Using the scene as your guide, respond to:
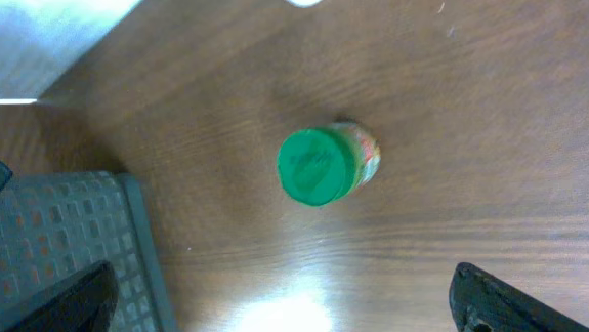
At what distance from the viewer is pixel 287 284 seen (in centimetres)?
42.4

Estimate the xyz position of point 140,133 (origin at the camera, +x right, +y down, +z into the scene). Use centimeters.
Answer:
(-26.0, -5.5, 54.9)

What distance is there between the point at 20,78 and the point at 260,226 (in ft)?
2.01

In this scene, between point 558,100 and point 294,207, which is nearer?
point 558,100

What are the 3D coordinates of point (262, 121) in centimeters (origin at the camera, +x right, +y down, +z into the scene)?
(-3.9, -5.4, 40.3)

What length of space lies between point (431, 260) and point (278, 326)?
0.23 meters

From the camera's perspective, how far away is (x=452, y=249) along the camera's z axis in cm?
30.9

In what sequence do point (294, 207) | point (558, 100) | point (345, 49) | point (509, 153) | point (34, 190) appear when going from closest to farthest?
point (558, 100) < point (509, 153) < point (345, 49) < point (294, 207) < point (34, 190)

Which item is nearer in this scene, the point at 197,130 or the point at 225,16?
the point at 225,16

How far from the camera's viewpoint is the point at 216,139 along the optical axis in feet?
1.48

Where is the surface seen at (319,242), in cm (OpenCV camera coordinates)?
(2.8, 8.8, 38.7)

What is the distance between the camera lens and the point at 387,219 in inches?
13.28

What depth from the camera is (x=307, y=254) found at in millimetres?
399

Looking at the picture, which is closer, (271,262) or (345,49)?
(345,49)

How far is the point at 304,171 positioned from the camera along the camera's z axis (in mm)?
281

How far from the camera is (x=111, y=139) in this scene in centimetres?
60.5

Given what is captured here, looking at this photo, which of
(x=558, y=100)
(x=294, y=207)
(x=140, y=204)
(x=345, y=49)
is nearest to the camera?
(x=558, y=100)

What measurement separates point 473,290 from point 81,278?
98 millimetres

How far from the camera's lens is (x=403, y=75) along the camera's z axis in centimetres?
30.6

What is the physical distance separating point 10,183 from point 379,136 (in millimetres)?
461

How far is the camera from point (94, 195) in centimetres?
49.5

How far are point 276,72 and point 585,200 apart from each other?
0.979ft
